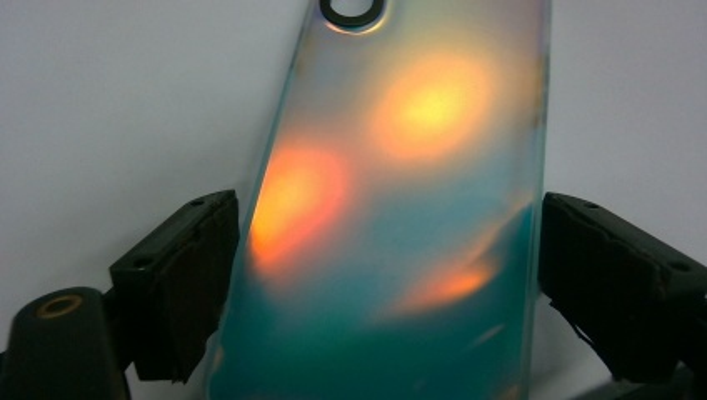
Input: Next: the surface at [406, 380] or the surface at [467, 19], which is closer to the camera?
Output: The surface at [406, 380]
